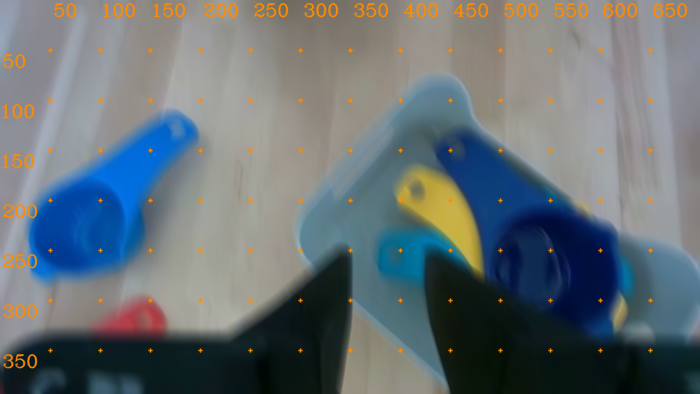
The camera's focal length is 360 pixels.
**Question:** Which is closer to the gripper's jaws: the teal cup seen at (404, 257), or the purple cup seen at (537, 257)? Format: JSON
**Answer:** {"value": "teal cup"}

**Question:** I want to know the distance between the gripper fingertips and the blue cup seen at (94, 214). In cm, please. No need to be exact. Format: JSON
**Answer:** {"value_cm": 25}

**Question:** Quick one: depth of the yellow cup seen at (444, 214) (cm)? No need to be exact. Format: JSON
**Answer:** {"value_cm": 22}

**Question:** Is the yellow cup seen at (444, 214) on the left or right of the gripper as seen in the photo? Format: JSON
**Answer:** {"value": "right"}

